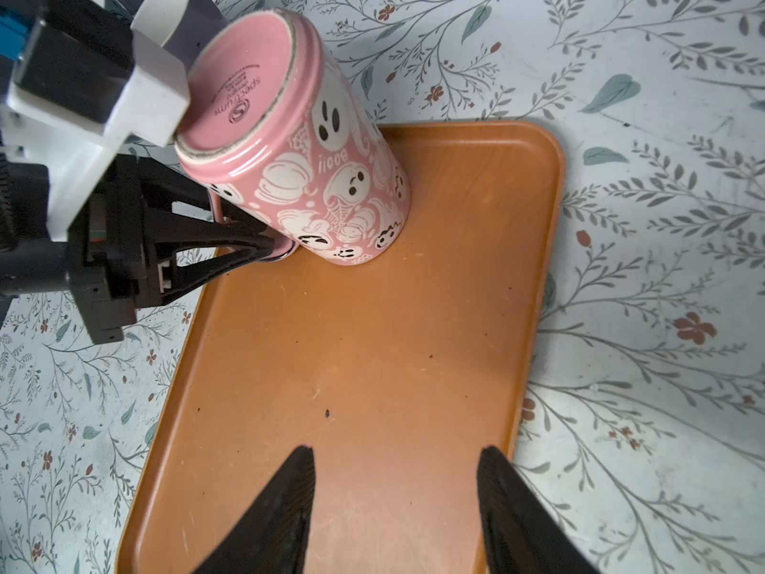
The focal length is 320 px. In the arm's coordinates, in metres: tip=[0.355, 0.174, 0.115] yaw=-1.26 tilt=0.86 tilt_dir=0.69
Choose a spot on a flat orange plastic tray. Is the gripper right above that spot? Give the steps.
Flat orange plastic tray: pixel (376, 348)
Going straight down, the gripper lands at: (464, 426)
Error right in the picture ≈ -0.056 m
Error up in the picture ≈ 0.044 m
Picture right, in the arm's axes = (cos(yaw), sin(yaw)) = (cos(-1.26), sin(-1.26)) = (0.306, -0.952)
Picture up, in the arm's axes = (-sin(yaw), cos(yaw)) = (0.952, 0.306)
Move = error right × picture right + error up × picture up = -0.056 × (0.306, -0.952) + 0.044 × (0.952, 0.306) = (0.025, 0.067) m
New position = tip + move = (0.355, 0.174) + (0.025, 0.067) = (0.380, 0.241) m
Distance to move = √(0.025² + 0.067²) = 0.072 m
Lined up (within 0.02 m)? 0.072 ≥ 0.02, so no
